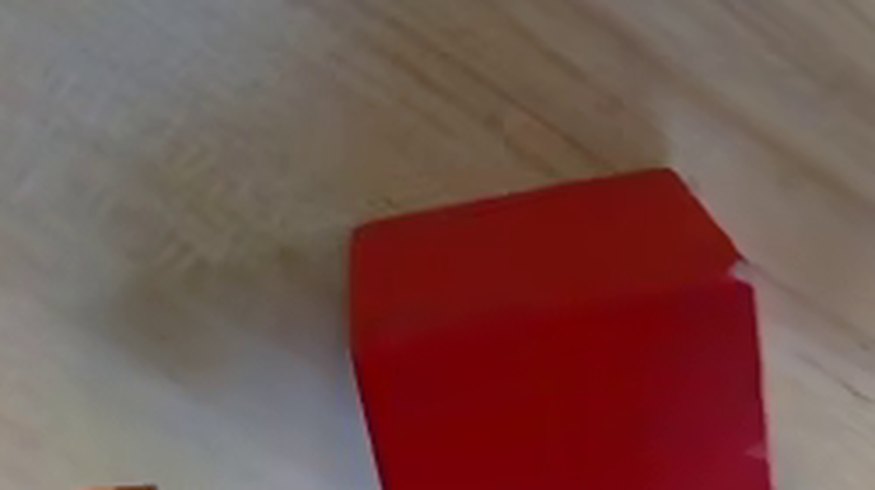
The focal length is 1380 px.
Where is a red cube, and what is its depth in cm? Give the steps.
Position in the image: (561, 414)
Edge pixels: (372, 450), (761, 378)
Apparent size = √((761 − 372)² + (450 − 378)²) = 396 px
Actual size ≈ 3.9 cm
Depth = focal length × actual size ÷ apparent size = 1380 × 3.9 ÷ 396 = 13.6 cm
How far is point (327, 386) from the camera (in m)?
0.178
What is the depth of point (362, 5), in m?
0.157
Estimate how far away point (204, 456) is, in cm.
18.1
